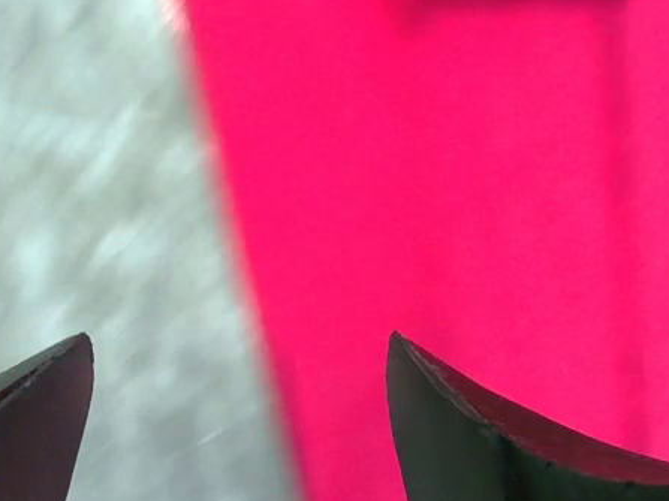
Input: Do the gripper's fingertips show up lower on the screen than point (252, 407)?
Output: No.
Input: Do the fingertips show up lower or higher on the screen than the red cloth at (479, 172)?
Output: Lower.
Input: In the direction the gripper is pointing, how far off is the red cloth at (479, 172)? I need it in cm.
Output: 11.3cm.
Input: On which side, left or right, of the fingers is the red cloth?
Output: Right.
